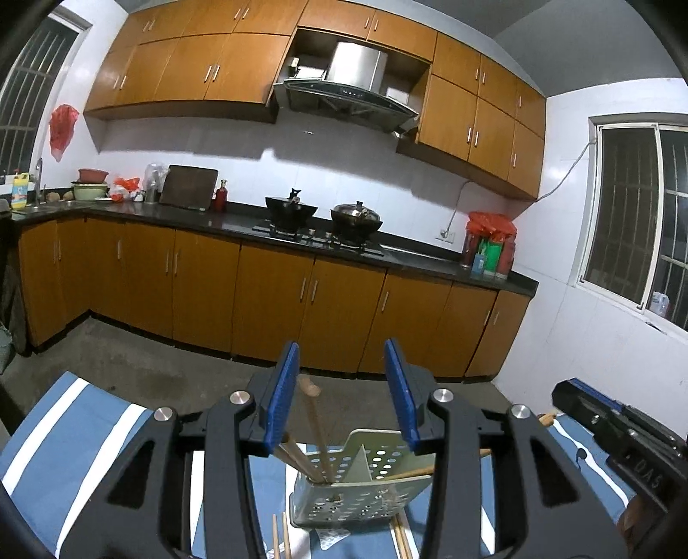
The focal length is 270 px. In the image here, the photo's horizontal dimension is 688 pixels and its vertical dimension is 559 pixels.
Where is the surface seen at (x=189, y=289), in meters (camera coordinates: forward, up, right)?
(1.281, -0.058, -0.843)

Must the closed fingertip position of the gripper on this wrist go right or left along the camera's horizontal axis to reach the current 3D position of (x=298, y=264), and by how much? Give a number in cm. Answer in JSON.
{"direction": "left", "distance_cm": 22.5}

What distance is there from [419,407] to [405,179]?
198.5cm

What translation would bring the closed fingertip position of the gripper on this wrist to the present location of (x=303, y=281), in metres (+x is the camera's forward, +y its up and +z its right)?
(1.226, 0.025, -0.205)

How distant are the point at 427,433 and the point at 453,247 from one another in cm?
218.0

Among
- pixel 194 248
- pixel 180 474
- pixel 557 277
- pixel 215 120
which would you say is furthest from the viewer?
pixel 215 120

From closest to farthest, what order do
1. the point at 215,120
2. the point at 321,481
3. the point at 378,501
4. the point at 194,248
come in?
the point at 321,481 → the point at 378,501 → the point at 194,248 → the point at 215,120

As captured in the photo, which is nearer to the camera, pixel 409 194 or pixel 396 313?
pixel 396 313

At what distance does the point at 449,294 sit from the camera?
1.500m

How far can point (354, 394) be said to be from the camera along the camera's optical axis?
145.0 centimetres

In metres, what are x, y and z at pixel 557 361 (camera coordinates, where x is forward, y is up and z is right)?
(1.254, -0.541, 1.405)

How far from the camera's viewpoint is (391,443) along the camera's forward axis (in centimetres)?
24.4

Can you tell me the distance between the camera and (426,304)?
4.906 ft

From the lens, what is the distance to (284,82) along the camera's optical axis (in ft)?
3.834

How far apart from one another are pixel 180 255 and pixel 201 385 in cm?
69.9

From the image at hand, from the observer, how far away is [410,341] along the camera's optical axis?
155.5 centimetres

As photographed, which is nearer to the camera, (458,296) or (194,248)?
(194,248)

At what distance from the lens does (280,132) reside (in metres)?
1.637

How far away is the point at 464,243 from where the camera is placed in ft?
6.591

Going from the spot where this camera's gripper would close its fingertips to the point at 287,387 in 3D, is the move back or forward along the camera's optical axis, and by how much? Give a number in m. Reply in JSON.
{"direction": "back", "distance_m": 0.038}

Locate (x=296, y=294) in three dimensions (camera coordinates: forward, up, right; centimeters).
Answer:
(137.2, -8.0, -24.7)

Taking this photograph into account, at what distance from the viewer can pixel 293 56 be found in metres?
1.356

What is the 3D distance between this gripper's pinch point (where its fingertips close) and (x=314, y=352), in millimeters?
1427

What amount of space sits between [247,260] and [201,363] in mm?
678

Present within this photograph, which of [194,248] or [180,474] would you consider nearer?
[180,474]

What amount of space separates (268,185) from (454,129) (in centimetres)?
132.1

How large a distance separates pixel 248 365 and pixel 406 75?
230.8cm
